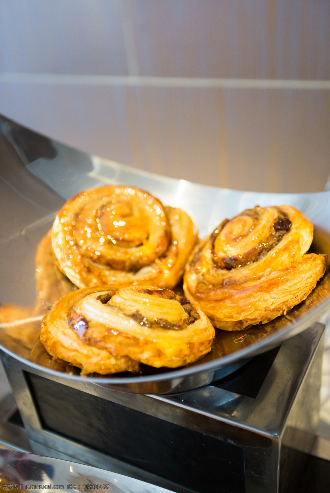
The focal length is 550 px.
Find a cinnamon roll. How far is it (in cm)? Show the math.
Position in the image: (126, 330)
Endpoints: (42, 329), (213, 330)
Size in the image = sqrt((213 - 42)^2 + (330 - 329)^2) = 171 px
True size ≈ 10.0 cm
Distance = focal length * true size / size in the image = 550 * 10.0 / 171 = 32.2 cm
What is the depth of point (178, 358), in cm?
31.1
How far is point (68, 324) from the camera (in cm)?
33.0
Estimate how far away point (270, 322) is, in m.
0.343
